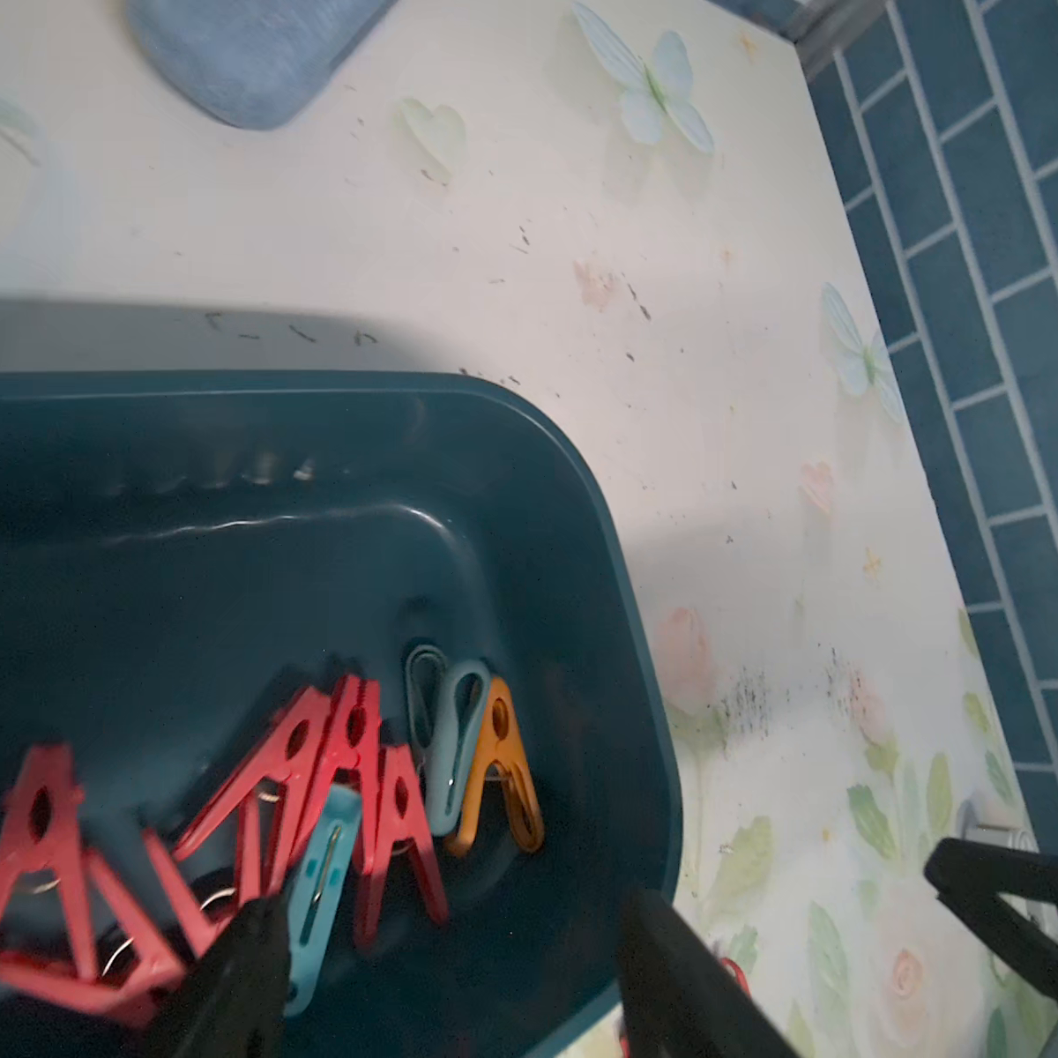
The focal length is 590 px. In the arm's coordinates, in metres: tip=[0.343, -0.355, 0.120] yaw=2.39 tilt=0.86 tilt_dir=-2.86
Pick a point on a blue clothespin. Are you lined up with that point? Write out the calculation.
Blue clothespin: at (320, 875)
Spot straight below the gripper: (288, 820)
Gap right in the image ≈ 0.009 m
Gap up in the image ≈ -0.014 m
Image right, in the arm's axes = (cos(yaw), sin(yaw)) = (cos(2.39), sin(2.39)) = (-0.731, 0.683)
Image up, in the arm's axes = (-sin(yaw), cos(yaw)) = (-0.683, -0.731)
Move = gap right * image right + gap up * image up = 0.009 * (-0.731, 0.683) + (-0.014) * (-0.683, -0.731) = (0.003, 0.016) m
Goal = tip + move = (0.343, -0.355) + (0.003, 0.016) = (0.346, -0.339) m
Length of the move = sqrt(0.003^2 + 0.016^2) = 0.016 m
Lined up (within 0.02 m)? 0.016 < 0.02, so yes
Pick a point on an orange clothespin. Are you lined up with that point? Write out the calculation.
Orange clothespin: at (502, 740)
Spot straight below the gripper: (288, 820)
Gap right in the image ≈ 0.073 m
Gap up in the image ≈ 0.020 m
Image right, in the arm's axes = (cos(yaw), sin(yaw)) = (cos(2.39), sin(2.39)) = (-0.731, 0.683)
Image up, in the arm's axes = (-sin(yaw), cos(yaw)) = (-0.683, -0.731)
Move = gap right * image right + gap up * image up = 0.073 * (-0.731, 0.683) + 0.020 * (-0.683, -0.731) = (-0.067, 0.035) m
Goal = tip + move = (0.343, -0.355) + (-0.067, 0.035) = (0.276, -0.320) m
Length of the move = sqrt((-0.067)^2 + 0.035^2) = 0.076 m
Lined up (within 0.02 m)? 0.076 >= 0.02, so no
